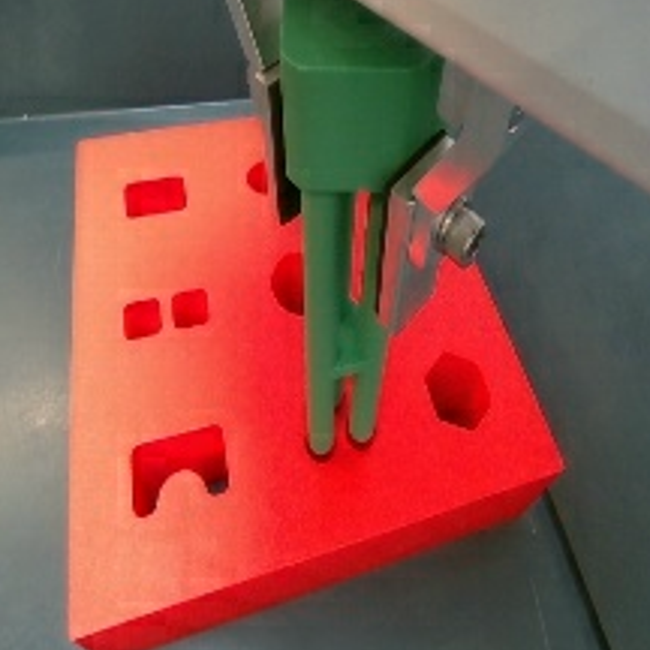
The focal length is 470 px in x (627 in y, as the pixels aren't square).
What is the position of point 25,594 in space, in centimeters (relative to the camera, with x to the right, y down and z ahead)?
(-14.6, 9.9, 22.5)

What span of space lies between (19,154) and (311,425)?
0.31 meters

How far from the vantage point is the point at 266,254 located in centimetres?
27.3

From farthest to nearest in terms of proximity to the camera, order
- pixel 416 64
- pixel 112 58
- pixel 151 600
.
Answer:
1. pixel 112 58
2. pixel 151 600
3. pixel 416 64

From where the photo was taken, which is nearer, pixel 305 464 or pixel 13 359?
pixel 305 464

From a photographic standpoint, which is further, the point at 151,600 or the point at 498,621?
the point at 498,621

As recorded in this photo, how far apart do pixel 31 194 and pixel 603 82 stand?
0.38 m

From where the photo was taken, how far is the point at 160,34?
0.37 meters

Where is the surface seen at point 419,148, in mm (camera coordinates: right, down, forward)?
(23, -32, 114)

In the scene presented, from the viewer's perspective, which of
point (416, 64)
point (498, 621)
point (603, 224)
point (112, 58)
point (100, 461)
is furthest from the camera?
point (112, 58)

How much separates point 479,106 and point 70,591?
194 millimetres

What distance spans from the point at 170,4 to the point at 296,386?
26.6 centimetres

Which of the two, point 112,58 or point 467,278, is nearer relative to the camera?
point 467,278

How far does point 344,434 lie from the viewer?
22.7 cm

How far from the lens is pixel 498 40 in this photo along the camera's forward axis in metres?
0.07

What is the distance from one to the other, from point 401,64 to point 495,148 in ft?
0.08

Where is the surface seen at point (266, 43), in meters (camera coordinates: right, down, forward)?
(-0.015, -0.055, 0.123)

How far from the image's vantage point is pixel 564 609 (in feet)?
0.81

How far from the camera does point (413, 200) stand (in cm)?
11.0

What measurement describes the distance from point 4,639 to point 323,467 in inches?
6.34

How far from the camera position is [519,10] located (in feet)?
0.22

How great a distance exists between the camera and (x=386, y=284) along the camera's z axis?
5.08 inches

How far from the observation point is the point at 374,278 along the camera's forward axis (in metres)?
0.15
